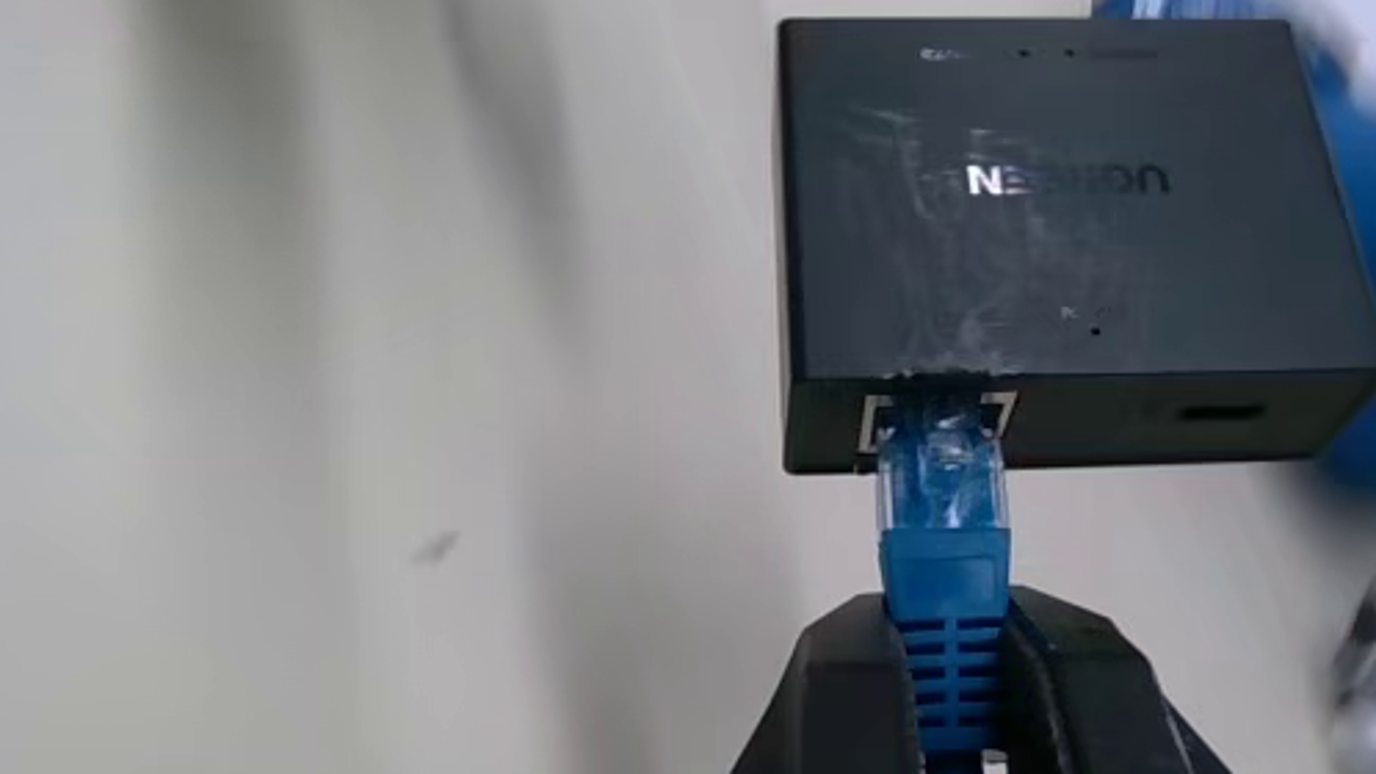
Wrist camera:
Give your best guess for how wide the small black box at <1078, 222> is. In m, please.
About 0.052 meters, judging by the image.
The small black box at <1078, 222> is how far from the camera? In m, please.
Somewhere near 0.097 meters.
